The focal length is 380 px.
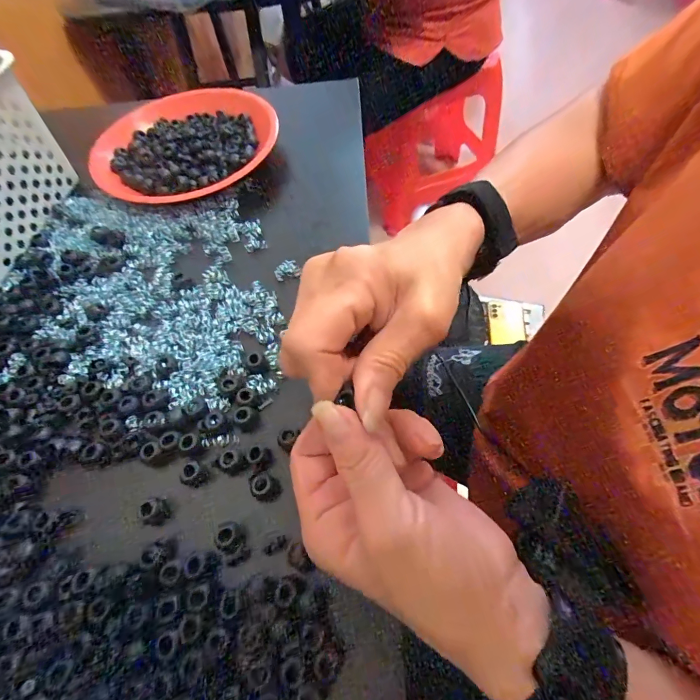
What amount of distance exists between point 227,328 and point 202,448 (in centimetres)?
9.5

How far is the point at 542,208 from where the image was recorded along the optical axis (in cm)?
29.1

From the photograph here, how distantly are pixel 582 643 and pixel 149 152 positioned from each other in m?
0.51

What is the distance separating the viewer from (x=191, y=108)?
1.457 feet

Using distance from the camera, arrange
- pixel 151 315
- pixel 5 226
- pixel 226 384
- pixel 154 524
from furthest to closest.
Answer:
pixel 5 226, pixel 151 315, pixel 226 384, pixel 154 524

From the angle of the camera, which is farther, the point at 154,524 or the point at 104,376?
the point at 104,376

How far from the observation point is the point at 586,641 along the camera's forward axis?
0.16m

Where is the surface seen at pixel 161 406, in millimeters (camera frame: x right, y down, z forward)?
(-132, 39, 266)

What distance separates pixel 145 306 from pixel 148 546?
18.6 centimetres

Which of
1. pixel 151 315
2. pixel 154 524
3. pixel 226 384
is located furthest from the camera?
pixel 151 315

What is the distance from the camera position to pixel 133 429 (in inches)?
10.14

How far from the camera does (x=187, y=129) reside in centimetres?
42.1

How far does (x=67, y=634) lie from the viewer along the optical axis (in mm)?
202

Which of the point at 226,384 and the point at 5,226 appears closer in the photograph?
the point at 226,384

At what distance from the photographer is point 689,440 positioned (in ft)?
0.55

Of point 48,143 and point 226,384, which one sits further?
point 48,143

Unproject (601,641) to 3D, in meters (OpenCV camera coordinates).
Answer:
(0.105, 0.121, 0.157)

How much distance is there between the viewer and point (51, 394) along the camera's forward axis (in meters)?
0.28

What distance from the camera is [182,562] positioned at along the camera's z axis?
21.6cm

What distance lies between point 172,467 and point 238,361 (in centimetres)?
8.2

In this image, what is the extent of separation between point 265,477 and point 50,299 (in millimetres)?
256

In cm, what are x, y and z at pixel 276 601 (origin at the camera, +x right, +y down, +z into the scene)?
(-3.9, 13.3, 20.1)

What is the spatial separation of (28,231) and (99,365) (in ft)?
0.62
